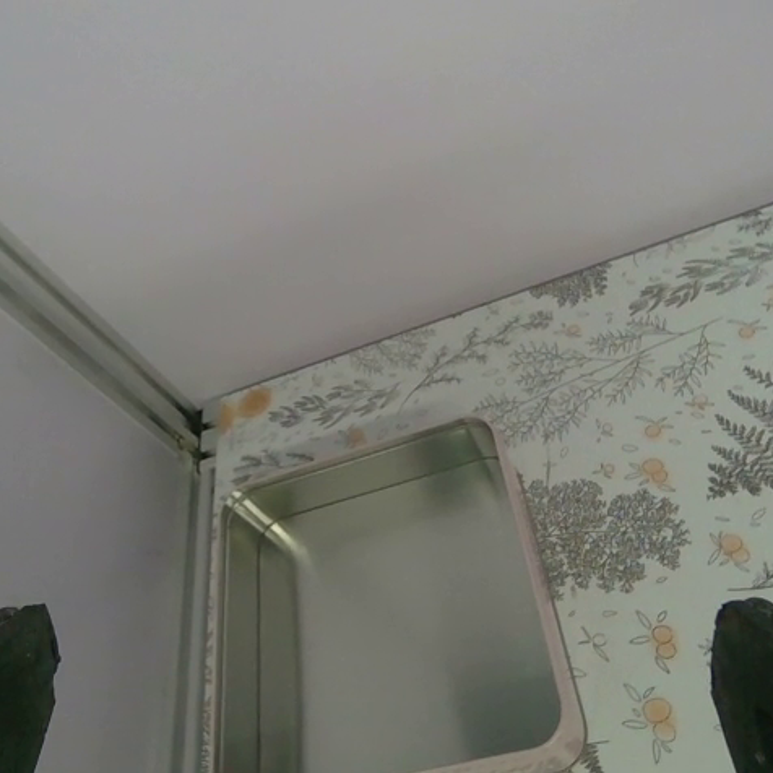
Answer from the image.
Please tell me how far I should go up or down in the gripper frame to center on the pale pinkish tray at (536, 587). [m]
0.163 meters down
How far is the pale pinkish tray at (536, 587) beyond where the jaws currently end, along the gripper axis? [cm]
20.1 centimeters
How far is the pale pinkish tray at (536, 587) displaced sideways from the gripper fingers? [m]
0.079 meters to the right
